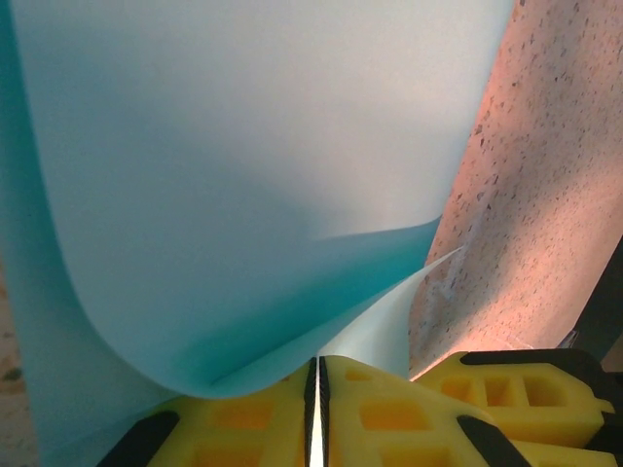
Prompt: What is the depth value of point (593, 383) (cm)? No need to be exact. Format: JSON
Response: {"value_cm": 11}

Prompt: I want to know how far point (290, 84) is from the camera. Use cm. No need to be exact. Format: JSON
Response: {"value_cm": 6}

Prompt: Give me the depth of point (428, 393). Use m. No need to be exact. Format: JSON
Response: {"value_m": 0.07}

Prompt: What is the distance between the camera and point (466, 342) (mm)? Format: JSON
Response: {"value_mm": 183}

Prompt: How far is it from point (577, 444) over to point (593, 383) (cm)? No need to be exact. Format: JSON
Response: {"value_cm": 2}

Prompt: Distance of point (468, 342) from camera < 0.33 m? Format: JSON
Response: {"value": true}

